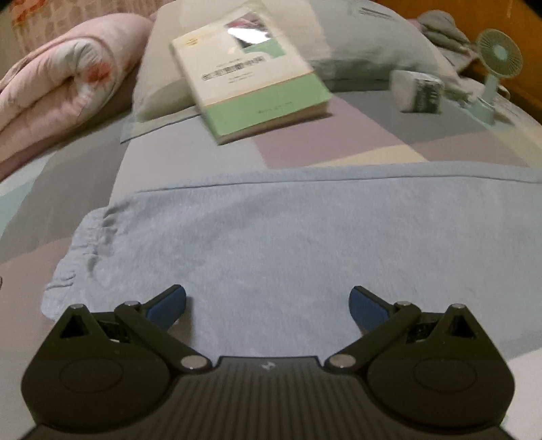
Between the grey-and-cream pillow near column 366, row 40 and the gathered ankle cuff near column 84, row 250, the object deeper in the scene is the grey-and-cream pillow.
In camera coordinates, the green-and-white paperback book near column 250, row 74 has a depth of 30.3 centimetres.
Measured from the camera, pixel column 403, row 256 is 16.1 centimetres away.
